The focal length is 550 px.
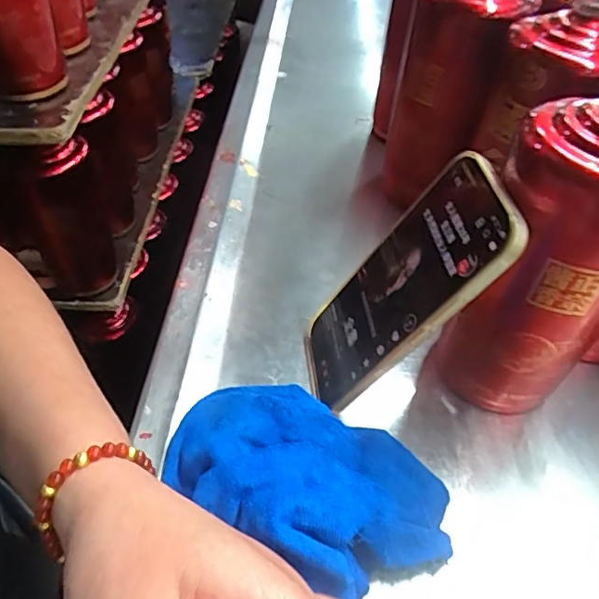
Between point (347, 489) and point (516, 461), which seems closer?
point (347, 489)

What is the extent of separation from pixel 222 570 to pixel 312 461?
100 millimetres

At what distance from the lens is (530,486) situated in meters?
0.317

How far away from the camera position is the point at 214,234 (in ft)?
1.469

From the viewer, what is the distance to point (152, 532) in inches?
7.21

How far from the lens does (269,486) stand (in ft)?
0.845

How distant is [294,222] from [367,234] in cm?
6.4

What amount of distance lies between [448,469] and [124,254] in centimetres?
48.7

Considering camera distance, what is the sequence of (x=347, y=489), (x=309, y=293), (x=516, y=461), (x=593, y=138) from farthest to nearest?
(x=309, y=293) > (x=516, y=461) > (x=347, y=489) > (x=593, y=138)

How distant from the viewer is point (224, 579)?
17.6cm

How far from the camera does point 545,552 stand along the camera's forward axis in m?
0.295

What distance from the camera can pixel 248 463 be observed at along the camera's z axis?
0.268 m

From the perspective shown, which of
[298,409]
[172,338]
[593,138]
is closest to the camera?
[593,138]

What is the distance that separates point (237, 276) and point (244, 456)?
0.179 meters

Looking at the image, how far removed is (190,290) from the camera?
39.9 cm

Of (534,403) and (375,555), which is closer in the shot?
(375,555)

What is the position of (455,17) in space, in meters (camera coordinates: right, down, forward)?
(0.106, -0.193, 0.388)

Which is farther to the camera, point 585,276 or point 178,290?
point 178,290

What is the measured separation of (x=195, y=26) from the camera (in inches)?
45.12

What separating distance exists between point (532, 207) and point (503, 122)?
124 millimetres

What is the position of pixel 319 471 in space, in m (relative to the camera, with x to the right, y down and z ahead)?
(0.010, 0.085, 0.270)

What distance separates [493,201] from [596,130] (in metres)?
0.049

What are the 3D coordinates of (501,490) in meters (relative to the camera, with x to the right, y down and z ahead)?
(0.114, 0.109, 0.315)
